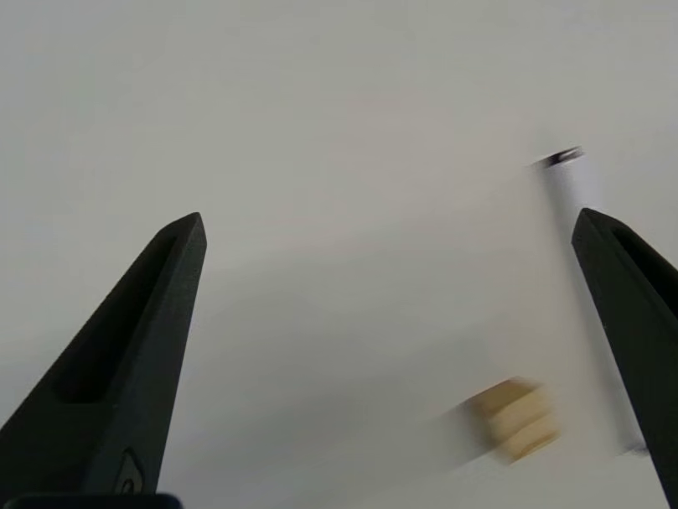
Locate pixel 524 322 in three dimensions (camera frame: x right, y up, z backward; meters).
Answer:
(0.091, -0.033, -0.263)

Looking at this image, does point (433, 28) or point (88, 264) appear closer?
point (88, 264)

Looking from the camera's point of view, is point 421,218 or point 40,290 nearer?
point 40,290

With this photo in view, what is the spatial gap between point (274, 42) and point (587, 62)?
0.165 m

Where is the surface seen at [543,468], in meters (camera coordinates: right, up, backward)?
(0.100, -0.104, -0.259)

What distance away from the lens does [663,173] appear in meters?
0.286

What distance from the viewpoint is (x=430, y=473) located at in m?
0.248

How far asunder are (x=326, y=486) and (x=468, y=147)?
6.83 inches

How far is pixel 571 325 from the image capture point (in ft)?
0.880

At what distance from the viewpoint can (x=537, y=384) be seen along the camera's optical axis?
0.262 meters

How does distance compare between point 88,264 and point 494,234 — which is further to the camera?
point 494,234

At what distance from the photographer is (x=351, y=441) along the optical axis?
24.3 centimetres

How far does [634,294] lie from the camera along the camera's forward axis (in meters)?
0.096

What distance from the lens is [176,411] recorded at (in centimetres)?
23.0

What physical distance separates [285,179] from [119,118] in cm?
7.6

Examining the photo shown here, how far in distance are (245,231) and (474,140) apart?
12.1 cm

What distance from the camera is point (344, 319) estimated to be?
247mm

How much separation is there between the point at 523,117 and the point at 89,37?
0.682 ft

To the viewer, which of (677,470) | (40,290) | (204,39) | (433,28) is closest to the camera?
(677,470)

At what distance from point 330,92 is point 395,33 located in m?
0.046

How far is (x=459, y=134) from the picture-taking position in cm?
26.6

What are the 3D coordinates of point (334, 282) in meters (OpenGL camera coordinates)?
(-0.002, -0.013, -0.248)

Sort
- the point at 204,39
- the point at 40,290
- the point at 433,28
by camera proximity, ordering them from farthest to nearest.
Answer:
the point at 433,28 > the point at 204,39 > the point at 40,290
